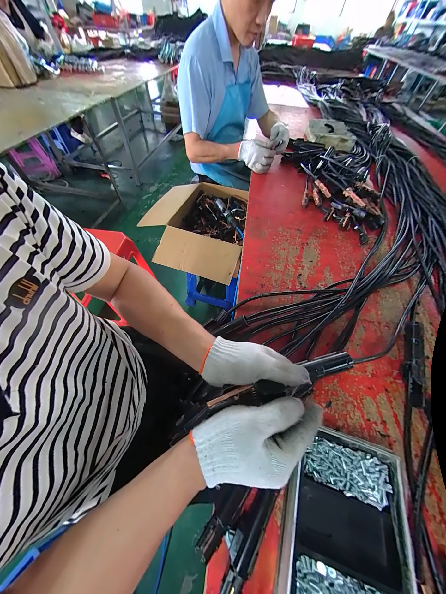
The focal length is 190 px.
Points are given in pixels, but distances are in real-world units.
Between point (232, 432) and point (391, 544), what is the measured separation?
0.295 m

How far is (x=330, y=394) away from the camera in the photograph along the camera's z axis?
1.233 ft

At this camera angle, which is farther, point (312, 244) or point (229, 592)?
point (312, 244)

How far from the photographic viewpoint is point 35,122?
53.27 inches

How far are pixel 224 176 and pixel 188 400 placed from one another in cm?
102.3

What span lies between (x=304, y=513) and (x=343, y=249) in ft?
2.095

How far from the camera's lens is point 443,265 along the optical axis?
55.8 centimetres

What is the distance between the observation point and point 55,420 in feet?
0.686

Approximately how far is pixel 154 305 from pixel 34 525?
26.1 centimetres

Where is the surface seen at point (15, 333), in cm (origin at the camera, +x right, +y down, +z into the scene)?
(-19.8, 3.5, 17.9)

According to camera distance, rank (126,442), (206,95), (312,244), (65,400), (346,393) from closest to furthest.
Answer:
1. (65,400)
2. (126,442)
3. (346,393)
4. (312,244)
5. (206,95)

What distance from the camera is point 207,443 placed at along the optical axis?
19.5cm

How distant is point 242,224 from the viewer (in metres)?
0.898

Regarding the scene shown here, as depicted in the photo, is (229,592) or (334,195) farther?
(334,195)

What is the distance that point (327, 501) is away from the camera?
286mm

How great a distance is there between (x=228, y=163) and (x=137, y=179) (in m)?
1.696

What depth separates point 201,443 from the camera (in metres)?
0.197

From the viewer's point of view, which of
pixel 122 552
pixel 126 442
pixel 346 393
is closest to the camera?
pixel 122 552

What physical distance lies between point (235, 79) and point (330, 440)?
1238 millimetres

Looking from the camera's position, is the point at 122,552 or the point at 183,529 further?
the point at 183,529

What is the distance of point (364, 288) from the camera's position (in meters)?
0.490

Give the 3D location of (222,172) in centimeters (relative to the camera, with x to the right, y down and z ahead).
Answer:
(-0.1, -63.9, 96.2)

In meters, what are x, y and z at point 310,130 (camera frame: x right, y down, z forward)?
(0.487, -0.928, 1.041)
